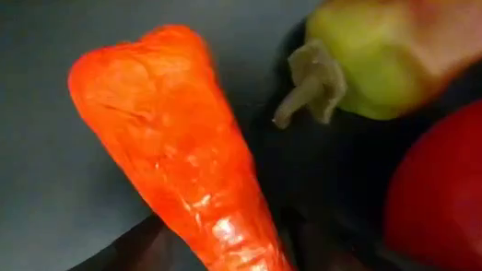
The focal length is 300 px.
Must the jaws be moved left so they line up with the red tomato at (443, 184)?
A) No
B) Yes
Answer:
A
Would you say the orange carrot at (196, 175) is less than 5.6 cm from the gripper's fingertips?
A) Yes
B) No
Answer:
A
